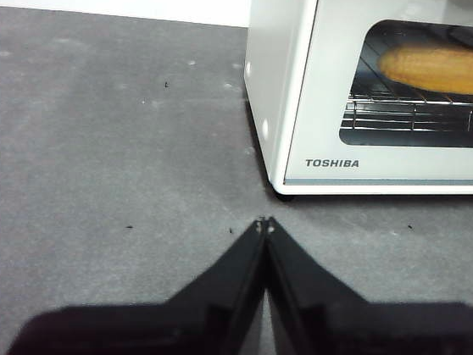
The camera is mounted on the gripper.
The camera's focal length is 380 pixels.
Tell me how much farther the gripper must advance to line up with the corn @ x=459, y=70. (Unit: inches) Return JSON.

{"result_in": 6.0}

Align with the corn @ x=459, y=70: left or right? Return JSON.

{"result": "right"}

